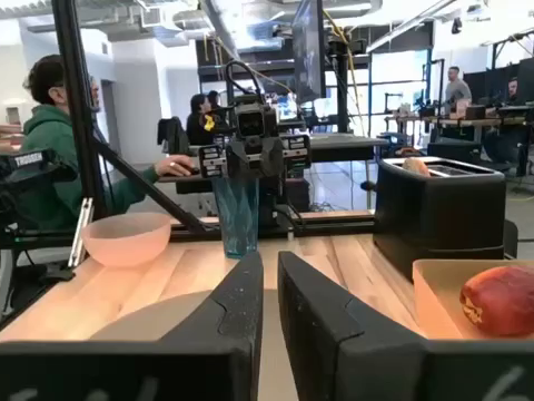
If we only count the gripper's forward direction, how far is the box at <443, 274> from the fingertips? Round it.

29 cm.

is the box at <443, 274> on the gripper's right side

Yep.

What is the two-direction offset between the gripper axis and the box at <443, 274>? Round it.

Right: 24 cm; down: 18 cm.

